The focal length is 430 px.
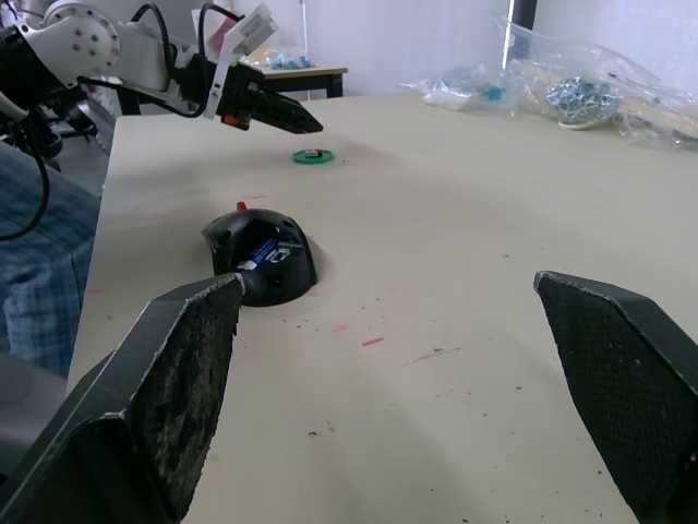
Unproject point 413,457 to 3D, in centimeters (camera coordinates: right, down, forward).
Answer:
(2.4, 7.3, 15.5)

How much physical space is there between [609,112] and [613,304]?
635 millimetres

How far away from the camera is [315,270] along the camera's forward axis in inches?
10.62

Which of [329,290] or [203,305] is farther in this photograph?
[329,290]

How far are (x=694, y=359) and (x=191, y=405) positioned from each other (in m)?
0.078

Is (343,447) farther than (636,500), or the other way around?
(343,447)

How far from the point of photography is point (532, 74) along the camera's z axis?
703 millimetres

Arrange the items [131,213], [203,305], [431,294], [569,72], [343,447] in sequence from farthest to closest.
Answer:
[569,72] > [131,213] > [431,294] > [343,447] > [203,305]

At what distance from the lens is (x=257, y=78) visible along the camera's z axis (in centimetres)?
39.6

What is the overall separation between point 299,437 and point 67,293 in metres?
0.624

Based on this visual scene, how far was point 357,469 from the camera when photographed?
151mm

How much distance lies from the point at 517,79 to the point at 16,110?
2.277ft

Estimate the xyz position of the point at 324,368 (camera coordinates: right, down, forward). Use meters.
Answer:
(-0.011, 0.052, 0.199)

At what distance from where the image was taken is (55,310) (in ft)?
2.093

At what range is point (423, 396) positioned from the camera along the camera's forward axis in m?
0.180

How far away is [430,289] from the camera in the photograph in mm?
254

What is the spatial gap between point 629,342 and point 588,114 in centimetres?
64.0

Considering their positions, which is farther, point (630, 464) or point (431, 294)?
point (431, 294)

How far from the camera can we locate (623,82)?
604mm

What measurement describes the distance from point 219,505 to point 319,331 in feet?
0.326

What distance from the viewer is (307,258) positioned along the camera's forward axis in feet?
0.853

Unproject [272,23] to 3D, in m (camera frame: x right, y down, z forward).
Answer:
(-0.067, -0.205, 0.375)

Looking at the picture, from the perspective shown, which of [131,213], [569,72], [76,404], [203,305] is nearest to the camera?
[76,404]
